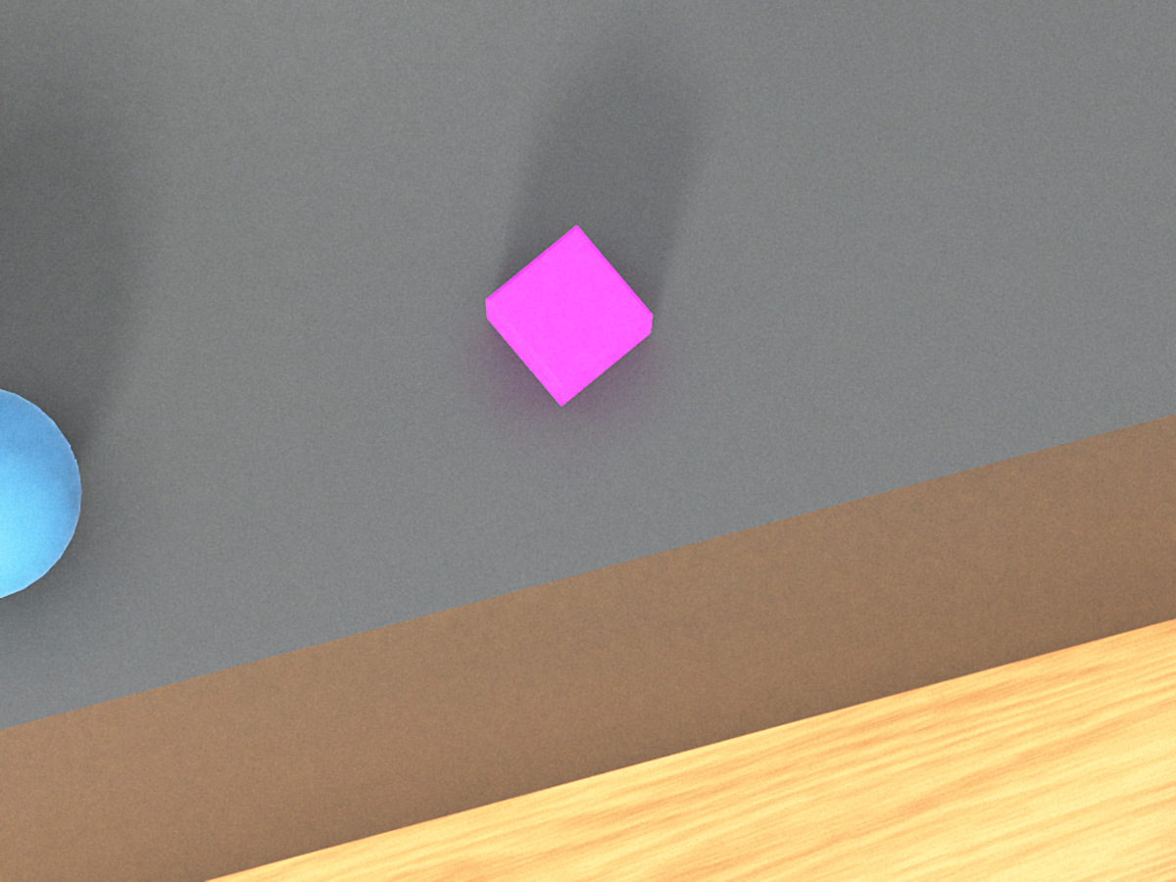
Q1. camera to the block near <568, 315> distance pls
I need it in cm.
A1. Its depth is about 92.9cm.

Q2. how much further is the spot at <115, 873> than the spot at <835, 589> from the cam
I need it in cm.
A2. Around 22.8cm deeper.

Q3. how far between the block near <568, 315> and the spot at <693, 623>
I need it in cm.
A3. approx 17.8cm

Q4. By how much does the camera's distance to the spot at <1067, 807> exceed its distance to the spot at <288, 468>? I need it in cm.
A4. About 50.2cm further away.

Q5. What distance separates the spot at <288, 468> from the spot at <115, 873>? I need it in cm.
A5. Roughly 40.6cm.

Q6. is the spot at <463, 641> closer than 200cm to the camera
Yes or no?
A6. Yes.

